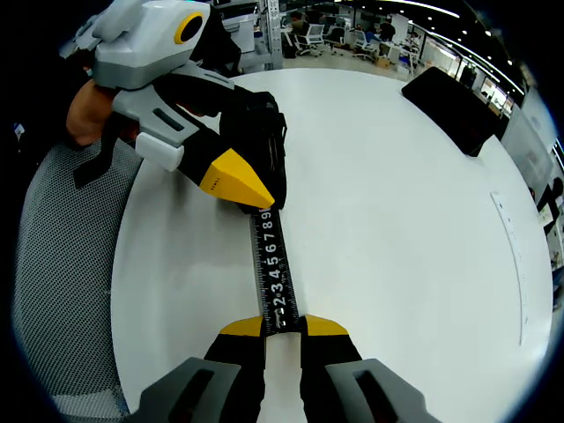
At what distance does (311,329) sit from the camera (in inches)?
3.40

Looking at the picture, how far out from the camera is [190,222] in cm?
17.2

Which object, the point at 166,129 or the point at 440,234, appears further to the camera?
the point at 440,234

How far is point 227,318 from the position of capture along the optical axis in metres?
0.13

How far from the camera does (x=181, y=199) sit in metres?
0.19

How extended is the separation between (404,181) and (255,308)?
19.5 cm

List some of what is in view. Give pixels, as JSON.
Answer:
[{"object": "case", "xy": [260, 141]}]

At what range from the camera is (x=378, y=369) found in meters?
0.04

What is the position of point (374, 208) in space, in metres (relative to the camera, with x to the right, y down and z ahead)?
(0.084, -0.014, 0.159)

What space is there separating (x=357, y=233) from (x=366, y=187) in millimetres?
53

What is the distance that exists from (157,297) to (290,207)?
154mm

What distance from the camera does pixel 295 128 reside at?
229 mm

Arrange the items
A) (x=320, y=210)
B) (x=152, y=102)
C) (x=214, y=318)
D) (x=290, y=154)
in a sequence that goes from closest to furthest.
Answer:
(x=152, y=102)
(x=214, y=318)
(x=320, y=210)
(x=290, y=154)

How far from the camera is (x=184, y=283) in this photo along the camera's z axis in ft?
0.47

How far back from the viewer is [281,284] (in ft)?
0.37

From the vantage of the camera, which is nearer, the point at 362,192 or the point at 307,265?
the point at 307,265

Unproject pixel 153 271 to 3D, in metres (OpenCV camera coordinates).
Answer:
(-0.129, 0.048, 0.148)

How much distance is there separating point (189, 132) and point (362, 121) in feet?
0.78
